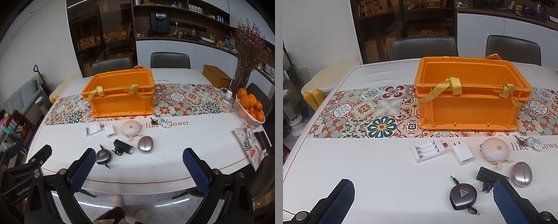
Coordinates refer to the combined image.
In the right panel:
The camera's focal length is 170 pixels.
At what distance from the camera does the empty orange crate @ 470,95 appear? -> 15.1 in
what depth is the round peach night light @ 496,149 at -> 14.1 in
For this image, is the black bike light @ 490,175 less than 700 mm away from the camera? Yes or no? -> Yes
